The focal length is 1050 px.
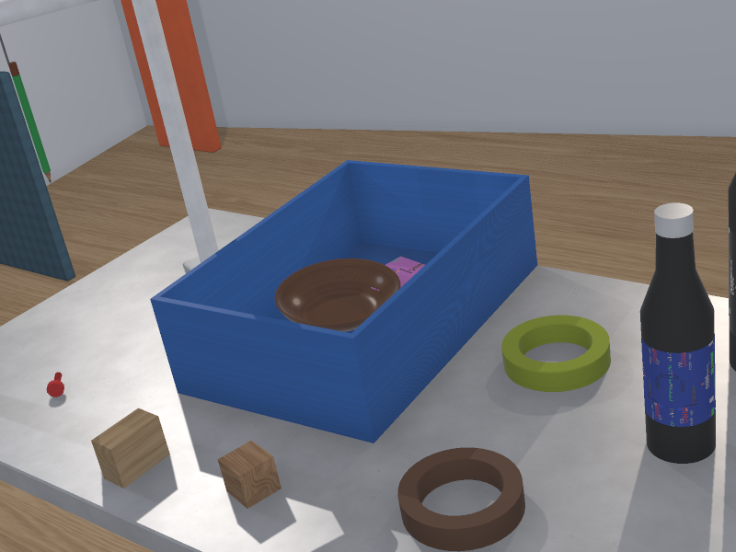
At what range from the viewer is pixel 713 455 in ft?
3.04

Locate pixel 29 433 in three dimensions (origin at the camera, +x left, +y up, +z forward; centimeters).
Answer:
(36.6, -17.1, 113.9)

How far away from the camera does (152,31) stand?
122.1 cm

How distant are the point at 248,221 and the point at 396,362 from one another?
58.3 cm

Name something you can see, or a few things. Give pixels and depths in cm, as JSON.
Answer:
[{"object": "bolt", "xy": [55, 385], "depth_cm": 119.1}, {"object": "pen", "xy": [29, 119], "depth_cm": 119.0}]

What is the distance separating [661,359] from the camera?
0.88 metres

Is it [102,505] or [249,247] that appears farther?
[249,247]

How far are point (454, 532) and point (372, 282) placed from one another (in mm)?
411

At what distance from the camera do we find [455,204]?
1307mm

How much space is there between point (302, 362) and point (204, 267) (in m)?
0.20

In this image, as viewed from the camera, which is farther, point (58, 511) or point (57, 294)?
point (58, 511)

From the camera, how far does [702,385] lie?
88.9cm

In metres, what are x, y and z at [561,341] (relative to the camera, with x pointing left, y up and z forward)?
(-0.207, -0.070, 1.128)

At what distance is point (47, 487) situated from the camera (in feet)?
3.46

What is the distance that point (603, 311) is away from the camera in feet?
3.84

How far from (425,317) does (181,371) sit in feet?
0.90

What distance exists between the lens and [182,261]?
1.47 m

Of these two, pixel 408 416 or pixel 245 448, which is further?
pixel 408 416
